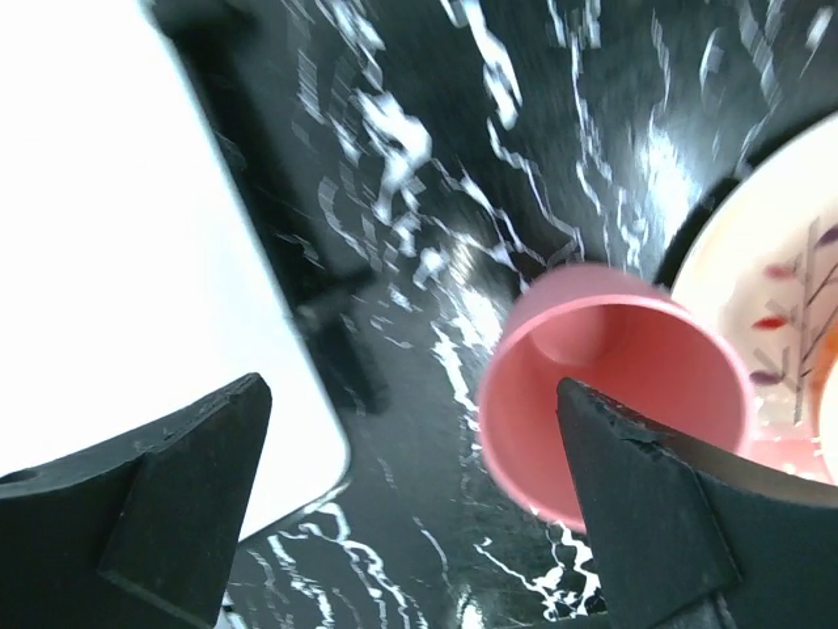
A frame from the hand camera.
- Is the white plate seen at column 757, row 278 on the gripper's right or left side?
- right
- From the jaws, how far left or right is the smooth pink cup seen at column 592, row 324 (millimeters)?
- right by 85 mm
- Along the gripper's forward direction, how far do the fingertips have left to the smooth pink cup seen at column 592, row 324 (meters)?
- roughly 0.077 m
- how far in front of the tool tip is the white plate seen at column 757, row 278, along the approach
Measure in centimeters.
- roughly 7.5 cm
